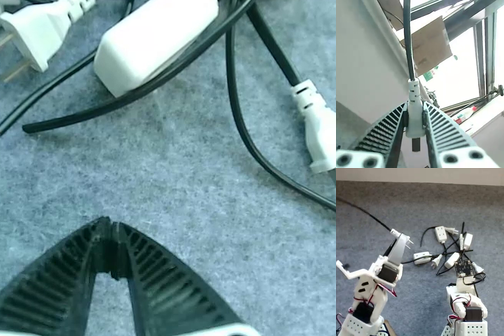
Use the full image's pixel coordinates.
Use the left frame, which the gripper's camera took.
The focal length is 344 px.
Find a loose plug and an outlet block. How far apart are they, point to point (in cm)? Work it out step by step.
Loose plug: pixel (41, 29), depth ≈ 14.2 cm
Outlet block: pixel (156, 33), depth ≈ 12.5 cm
Offset in the image plane ≈ 4.7 cm
Depth offset = 14.2 − 12.5 = 1.7 cm
Straight-line distance = √(offset in the image plane² + depth offset²) = √(4.7² + 1.7²) = 5.0 cm
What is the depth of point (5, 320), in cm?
8.1
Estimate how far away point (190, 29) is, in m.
0.131
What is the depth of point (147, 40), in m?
0.124
